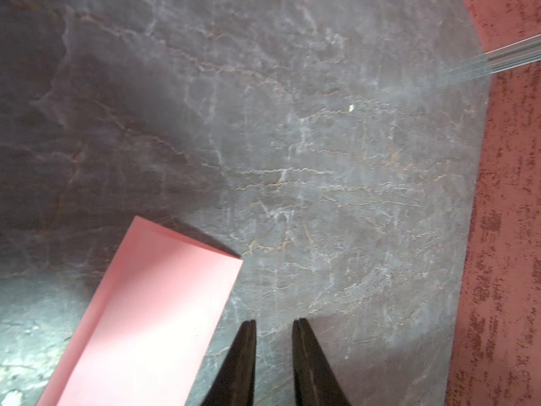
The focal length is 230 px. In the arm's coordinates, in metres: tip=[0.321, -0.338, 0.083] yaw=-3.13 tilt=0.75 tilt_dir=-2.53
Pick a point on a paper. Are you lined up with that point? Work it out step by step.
Paper: pixel (134, 354)
Spot straight below the gripper: (212, 277)
Gap right in the picture ≈ -0.044 m
Gap up in the picture ≈ -0.030 m
Picture right, in the arm's axes = (cos(yaw), sin(yaw)) = (cos(-3.13), sin(-3.13)) = (-1.000, -0.012)
Picture up, in the arm's axes = (-sin(yaw), cos(yaw)) = (0.012, -1.000)
Move = gap right × picture right + gap up × picture up = -0.044 × (-1.000, -0.012) + (-0.030) × (0.012, -1.000) = (0.044, 0.031) m
New position = tip + move = (0.321, -0.338) + (0.044, 0.031) = (0.365, -0.307) m
Length of the move = √(0.044² + 0.031²) = 0.054 m
Lined up (within 0.02 m)? 0.054 ≥ 0.02, so no
